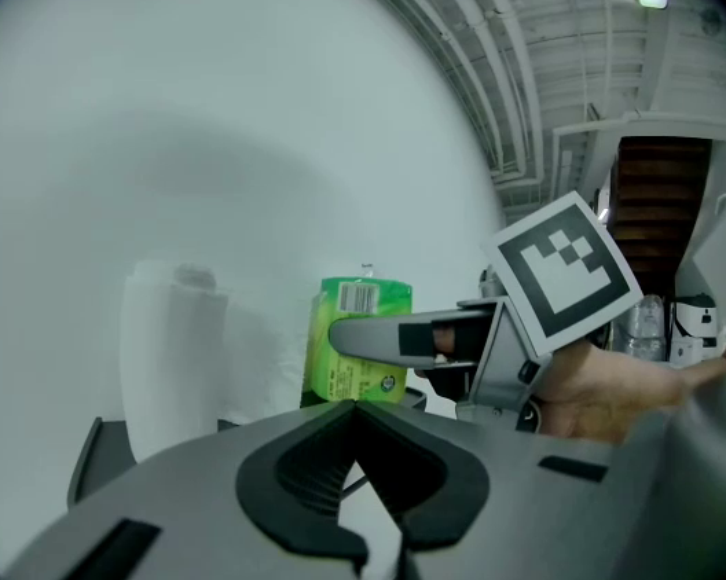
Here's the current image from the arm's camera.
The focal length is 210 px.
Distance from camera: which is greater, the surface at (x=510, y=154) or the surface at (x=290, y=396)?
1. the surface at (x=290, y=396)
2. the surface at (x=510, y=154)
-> 2.
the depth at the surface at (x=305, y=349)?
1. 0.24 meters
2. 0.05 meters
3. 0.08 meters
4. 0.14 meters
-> 4.
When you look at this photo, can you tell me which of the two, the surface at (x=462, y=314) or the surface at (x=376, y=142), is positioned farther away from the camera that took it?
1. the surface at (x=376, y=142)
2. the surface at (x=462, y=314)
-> 1.
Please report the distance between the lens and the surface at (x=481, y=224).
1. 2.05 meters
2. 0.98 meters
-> 2.
